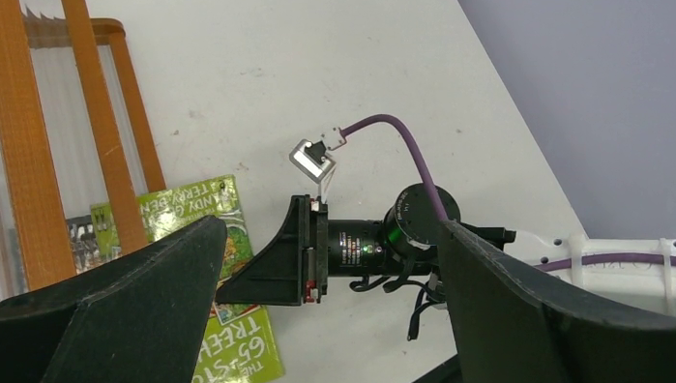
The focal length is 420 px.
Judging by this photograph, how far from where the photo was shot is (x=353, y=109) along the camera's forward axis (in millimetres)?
680

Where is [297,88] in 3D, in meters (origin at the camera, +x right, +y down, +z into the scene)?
(-0.063, -0.161, 0.651)

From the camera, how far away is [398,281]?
16.62 inches

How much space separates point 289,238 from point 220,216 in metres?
0.072

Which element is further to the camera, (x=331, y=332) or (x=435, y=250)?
(x=331, y=332)

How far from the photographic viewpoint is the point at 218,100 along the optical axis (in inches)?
23.32

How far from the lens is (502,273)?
9.3cm

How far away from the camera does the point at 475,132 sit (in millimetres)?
769

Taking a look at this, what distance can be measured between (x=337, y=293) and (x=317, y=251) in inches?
7.80

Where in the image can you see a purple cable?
[417,155]

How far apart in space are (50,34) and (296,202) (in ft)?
1.252

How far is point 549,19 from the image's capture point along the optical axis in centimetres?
78.6

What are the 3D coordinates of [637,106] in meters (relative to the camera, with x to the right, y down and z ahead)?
(0.514, -0.145, 0.699)

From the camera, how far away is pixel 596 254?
336mm

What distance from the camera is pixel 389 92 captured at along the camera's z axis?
72.2cm

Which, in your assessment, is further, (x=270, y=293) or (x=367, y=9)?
(x=367, y=9)

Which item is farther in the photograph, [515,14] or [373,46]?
[515,14]

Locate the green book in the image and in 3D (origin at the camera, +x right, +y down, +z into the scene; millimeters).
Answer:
[226, 349], at (-101, 143, 383)

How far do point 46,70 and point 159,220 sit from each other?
284 millimetres
